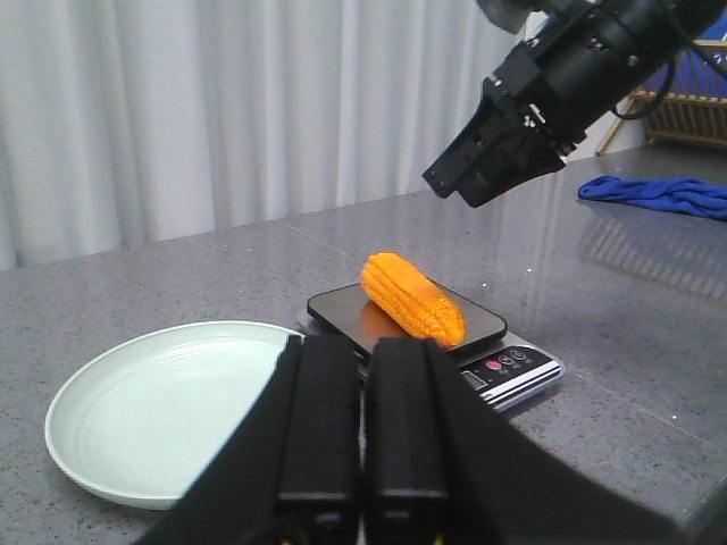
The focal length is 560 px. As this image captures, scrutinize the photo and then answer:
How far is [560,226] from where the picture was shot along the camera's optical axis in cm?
85.7

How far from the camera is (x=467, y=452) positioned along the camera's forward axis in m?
0.07

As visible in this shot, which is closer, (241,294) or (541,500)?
(541,500)

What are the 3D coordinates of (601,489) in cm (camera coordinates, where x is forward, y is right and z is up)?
(6.8, 2.9, -2.9)

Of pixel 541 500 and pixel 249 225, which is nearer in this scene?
pixel 541 500

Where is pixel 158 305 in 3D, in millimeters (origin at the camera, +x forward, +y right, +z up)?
(572, -211, -60)

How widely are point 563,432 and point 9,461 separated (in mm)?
373

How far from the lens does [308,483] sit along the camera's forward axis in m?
0.07

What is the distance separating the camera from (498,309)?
1.907 feet

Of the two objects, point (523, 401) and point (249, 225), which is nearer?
point (523, 401)

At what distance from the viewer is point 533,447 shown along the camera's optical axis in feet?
0.25

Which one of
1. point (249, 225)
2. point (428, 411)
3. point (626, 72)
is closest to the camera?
point (428, 411)

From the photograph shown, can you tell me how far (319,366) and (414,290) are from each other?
1.131ft

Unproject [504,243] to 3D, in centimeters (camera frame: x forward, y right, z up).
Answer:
(77.5, 19.5, 0.5)

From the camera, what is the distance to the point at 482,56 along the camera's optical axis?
1011mm

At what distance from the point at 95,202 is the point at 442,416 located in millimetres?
688

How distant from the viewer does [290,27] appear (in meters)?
0.76

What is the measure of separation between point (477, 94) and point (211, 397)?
799 mm

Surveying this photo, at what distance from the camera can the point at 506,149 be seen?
365mm

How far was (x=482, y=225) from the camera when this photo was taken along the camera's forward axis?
85.6 centimetres

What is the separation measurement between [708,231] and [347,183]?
55.3 centimetres

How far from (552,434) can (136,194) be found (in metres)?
0.58

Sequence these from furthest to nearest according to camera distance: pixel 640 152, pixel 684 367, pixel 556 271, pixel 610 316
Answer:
pixel 640 152, pixel 556 271, pixel 610 316, pixel 684 367
